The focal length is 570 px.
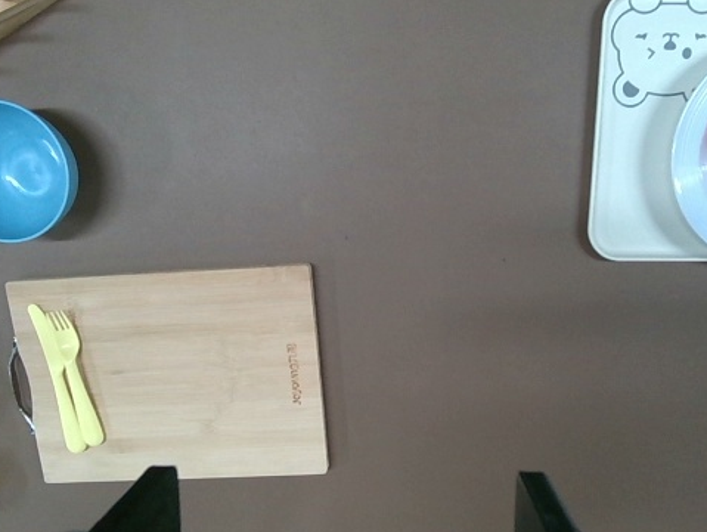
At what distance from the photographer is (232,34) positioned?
580mm

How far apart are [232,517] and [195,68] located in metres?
0.501

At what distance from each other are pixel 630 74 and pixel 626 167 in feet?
0.297

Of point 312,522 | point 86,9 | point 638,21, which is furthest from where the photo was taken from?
point 312,522

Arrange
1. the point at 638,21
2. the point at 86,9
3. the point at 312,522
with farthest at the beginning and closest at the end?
the point at 312,522, the point at 86,9, the point at 638,21

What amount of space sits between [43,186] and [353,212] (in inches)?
12.66

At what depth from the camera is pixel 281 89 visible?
58.6 centimetres

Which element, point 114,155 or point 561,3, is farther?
point 114,155

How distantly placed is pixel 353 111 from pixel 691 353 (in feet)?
1.461

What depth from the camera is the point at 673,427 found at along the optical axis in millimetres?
612

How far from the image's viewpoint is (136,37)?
0.588 meters

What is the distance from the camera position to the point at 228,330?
0.619 meters

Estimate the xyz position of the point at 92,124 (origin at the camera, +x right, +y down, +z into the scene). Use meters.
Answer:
(-0.268, -0.145, 0.606)

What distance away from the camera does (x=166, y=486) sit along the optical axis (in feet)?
0.467

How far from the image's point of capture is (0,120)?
1.917 feet

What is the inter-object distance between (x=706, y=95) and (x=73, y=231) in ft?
2.187

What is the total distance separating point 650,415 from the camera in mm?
612

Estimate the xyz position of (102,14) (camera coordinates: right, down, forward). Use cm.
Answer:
(-24.8, -24.9, 58.7)

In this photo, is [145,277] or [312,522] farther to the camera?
[312,522]

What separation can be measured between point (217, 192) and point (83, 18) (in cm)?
21.3

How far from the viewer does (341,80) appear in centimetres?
58.0

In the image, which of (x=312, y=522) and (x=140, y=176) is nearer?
(x=140, y=176)

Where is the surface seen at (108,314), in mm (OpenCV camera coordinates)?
(-263, 52, 627)
